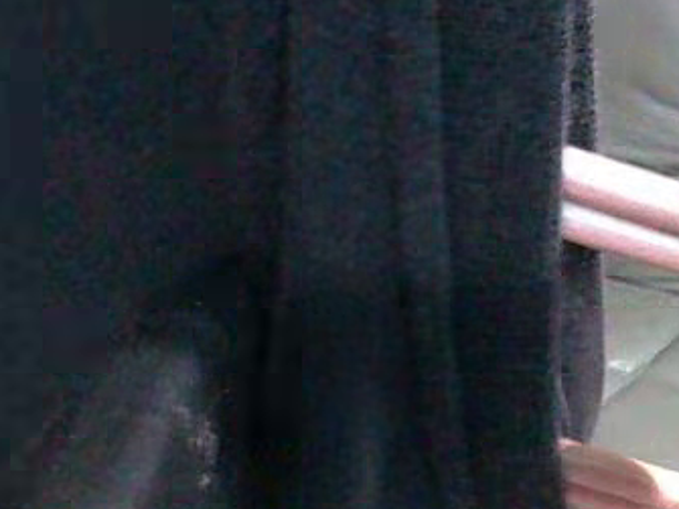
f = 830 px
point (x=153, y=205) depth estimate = 102 mm
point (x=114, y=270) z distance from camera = 105 mm
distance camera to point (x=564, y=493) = 93 mm
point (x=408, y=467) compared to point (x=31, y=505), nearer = point (x=31, y=505)
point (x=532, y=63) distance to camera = 80 mm
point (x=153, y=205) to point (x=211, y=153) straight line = 11 mm
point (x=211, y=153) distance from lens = 97 mm
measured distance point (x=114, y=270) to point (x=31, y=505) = 47 mm
